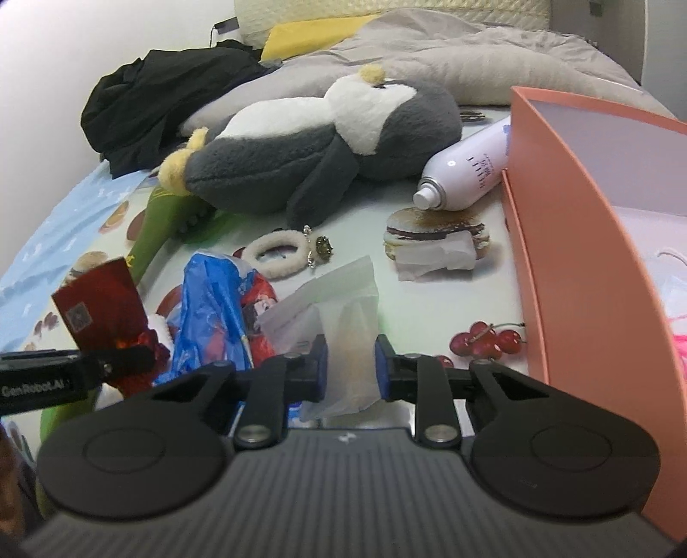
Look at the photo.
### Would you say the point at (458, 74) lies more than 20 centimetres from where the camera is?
yes

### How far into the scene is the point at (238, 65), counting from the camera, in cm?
67.9 centimetres

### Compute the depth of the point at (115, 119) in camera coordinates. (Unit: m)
0.523 metres

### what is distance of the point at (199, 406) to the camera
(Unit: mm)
62 millimetres

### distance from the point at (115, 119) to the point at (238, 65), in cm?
34.5 centimetres

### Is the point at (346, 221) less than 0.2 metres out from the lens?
no

